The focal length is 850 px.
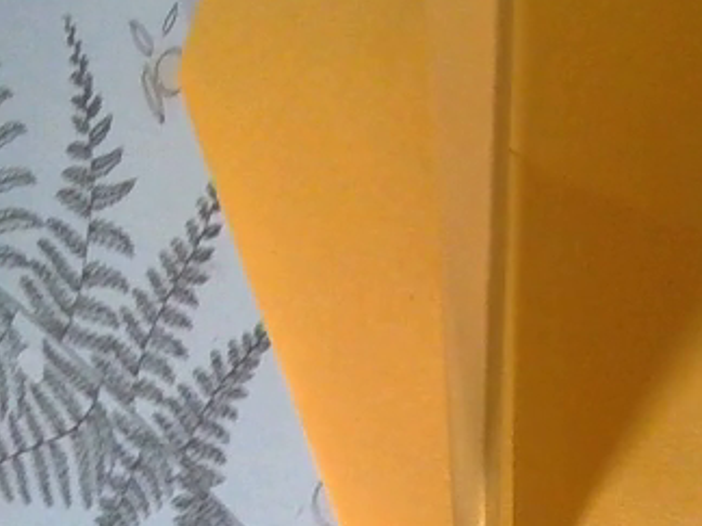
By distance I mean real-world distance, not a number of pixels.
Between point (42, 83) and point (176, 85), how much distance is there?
0.033 metres

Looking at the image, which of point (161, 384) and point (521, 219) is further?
point (161, 384)

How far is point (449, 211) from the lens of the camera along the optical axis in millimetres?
109

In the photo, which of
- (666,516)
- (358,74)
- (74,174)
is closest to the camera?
(666,516)

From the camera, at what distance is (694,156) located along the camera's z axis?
0.305 feet

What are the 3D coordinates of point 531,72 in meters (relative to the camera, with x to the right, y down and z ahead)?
(0.023, -0.024, 0.104)

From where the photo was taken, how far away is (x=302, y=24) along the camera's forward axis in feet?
0.418

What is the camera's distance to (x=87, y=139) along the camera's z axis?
0.153 meters

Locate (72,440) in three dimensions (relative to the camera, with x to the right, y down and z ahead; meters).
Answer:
(-0.047, 0.030, 0.152)

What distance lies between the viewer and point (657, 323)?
9.5 cm

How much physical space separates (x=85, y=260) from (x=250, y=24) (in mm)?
50

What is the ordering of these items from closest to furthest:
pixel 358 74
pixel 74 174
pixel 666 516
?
1. pixel 666 516
2. pixel 358 74
3. pixel 74 174

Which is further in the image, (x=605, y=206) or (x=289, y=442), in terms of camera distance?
(x=289, y=442)

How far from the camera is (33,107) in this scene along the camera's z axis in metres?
0.162

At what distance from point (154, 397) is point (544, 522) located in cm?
6.9

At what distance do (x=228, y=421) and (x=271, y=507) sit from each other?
0.015m

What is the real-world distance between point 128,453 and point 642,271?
0.295ft

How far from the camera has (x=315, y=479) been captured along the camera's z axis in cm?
12.3

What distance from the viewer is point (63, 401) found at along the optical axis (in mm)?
153

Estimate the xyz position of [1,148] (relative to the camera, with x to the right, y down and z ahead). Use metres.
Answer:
(-0.063, -0.021, 0.166)

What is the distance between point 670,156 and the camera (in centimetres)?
9.4

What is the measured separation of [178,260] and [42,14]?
56 mm

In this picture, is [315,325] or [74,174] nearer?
[315,325]
